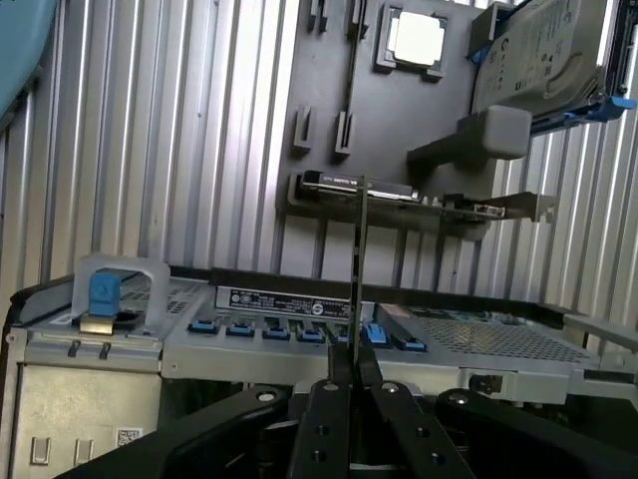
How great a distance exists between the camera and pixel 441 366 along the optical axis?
215mm

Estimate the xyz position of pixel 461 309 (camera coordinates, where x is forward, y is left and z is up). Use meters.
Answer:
(0.371, -0.136, -0.062)

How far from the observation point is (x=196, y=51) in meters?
0.344

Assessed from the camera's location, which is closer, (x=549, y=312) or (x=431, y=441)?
(x=431, y=441)

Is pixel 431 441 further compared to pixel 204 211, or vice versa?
pixel 204 211

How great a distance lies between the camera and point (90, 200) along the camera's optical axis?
1.112ft

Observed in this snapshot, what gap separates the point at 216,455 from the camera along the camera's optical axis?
0.290 ft

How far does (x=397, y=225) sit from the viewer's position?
37.9 cm

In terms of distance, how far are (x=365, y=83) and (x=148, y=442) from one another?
1.120 ft

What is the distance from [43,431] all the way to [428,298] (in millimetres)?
299

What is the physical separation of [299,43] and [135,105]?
15.5 centimetres

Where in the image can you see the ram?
(360, 270)

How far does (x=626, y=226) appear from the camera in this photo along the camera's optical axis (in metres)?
0.413

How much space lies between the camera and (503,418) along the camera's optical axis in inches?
3.58

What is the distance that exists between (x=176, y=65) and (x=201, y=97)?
3.4 centimetres

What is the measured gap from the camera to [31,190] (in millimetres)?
332

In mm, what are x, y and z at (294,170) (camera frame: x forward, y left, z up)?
(354, 21, 67)

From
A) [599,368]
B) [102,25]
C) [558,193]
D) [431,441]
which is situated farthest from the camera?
[558,193]
